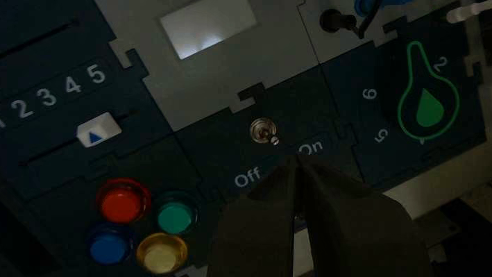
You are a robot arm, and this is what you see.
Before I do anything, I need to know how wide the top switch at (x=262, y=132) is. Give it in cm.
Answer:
1.7 cm
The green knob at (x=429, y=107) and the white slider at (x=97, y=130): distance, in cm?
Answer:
18.7 cm
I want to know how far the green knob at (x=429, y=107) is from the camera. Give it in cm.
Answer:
17.8 cm
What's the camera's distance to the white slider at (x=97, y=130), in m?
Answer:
0.158 m
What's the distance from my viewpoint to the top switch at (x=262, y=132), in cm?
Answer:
18.6 cm
